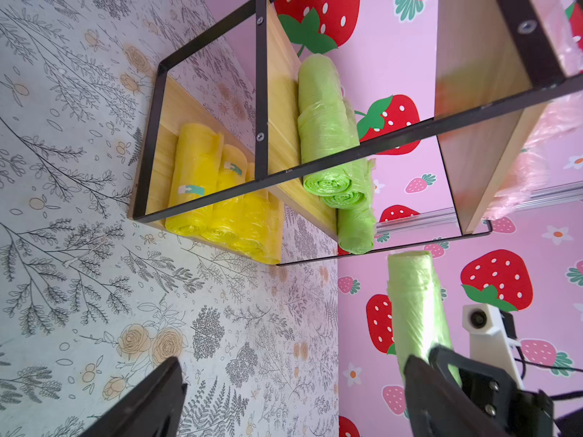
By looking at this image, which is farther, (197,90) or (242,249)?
(197,90)

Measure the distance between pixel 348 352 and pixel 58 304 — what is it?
2.478 ft

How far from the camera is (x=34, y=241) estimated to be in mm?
198

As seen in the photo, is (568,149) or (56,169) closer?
(56,169)

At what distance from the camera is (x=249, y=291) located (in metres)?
0.415

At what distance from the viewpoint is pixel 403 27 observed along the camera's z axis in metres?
0.483

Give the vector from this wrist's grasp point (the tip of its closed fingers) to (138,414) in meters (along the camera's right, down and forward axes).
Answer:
(-0.041, -0.008, -0.033)

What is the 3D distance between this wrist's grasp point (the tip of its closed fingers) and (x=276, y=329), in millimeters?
394

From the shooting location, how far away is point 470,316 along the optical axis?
11.37 inches

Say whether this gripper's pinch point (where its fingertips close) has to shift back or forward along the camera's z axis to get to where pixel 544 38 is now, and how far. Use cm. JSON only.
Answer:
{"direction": "forward", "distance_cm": 2.9}

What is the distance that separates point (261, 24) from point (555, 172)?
0.898 m

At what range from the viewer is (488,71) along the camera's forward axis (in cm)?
17.1

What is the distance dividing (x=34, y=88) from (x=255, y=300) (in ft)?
1.158

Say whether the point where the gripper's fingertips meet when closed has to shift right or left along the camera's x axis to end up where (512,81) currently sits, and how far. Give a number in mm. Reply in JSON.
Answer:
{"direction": "right", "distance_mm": 123}

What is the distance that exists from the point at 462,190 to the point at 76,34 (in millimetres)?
469

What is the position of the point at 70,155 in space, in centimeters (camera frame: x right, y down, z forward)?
(-20.2, -5.4, 23.2)

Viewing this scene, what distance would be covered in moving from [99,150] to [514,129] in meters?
0.348

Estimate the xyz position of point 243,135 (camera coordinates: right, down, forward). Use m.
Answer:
(-0.094, -0.151, 0.487)

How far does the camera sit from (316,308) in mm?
636

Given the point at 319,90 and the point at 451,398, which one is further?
the point at 319,90

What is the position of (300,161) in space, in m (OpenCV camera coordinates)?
(0.009, -0.053, 0.250)

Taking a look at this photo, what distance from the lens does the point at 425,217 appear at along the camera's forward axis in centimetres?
86.6

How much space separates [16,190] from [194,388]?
0.819 ft

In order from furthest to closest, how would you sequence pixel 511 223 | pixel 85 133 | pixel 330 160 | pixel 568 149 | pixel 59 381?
pixel 511 223
pixel 568 149
pixel 85 133
pixel 59 381
pixel 330 160

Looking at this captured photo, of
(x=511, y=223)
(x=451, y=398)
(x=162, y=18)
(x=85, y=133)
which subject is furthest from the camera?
(x=511, y=223)

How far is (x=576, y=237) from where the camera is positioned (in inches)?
25.65

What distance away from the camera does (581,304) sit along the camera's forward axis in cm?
57.7
